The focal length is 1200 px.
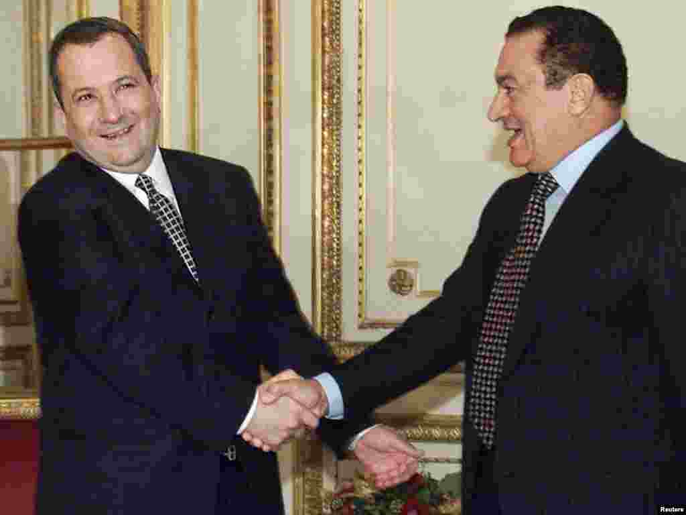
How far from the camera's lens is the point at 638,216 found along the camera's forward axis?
8.37 ft

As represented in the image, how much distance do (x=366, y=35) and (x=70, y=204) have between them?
7.09 feet

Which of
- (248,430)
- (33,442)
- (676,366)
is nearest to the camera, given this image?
(676,366)

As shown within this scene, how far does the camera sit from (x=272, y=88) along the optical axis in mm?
4812

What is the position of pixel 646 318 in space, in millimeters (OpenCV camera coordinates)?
(634, 127, 2518)

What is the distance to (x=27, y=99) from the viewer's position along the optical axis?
199 inches

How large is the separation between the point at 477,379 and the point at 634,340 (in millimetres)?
428

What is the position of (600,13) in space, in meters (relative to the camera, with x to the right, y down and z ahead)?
(0.96, -0.91, 4.49)

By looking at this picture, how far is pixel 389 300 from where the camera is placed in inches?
187

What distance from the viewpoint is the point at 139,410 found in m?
2.75

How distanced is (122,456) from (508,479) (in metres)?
0.86

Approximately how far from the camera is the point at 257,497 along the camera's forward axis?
9.50 feet

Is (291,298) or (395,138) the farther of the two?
(395,138)

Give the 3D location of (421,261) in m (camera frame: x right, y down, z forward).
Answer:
(0.31, 0.02, 4.72)

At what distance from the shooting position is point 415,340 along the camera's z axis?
320 cm

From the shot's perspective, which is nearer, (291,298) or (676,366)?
(676,366)

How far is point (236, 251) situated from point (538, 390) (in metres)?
0.85

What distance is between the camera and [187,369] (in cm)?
283

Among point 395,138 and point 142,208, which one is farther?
point 395,138

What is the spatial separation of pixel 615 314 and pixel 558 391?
20cm

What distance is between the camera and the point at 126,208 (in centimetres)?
286

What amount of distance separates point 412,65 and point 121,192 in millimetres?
2078

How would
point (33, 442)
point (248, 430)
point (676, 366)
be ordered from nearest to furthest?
point (676, 366) < point (248, 430) < point (33, 442)
